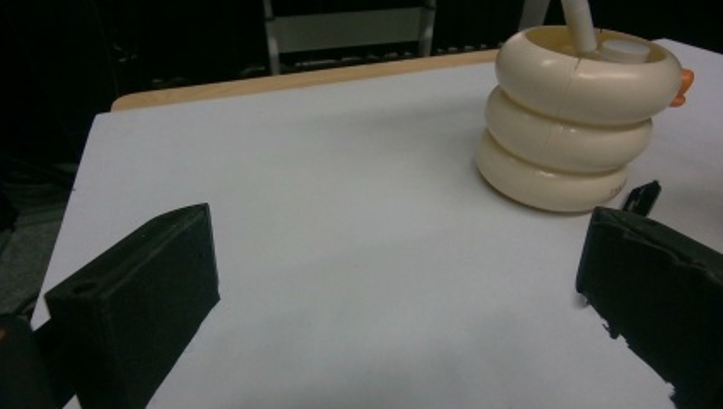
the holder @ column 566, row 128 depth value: 8.4 in
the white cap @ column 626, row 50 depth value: 8.5 in
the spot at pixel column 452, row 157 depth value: 12.0 in
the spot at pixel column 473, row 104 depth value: 15.1 in
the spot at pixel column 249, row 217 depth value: 9.6 in
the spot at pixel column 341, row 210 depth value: 9.8 in
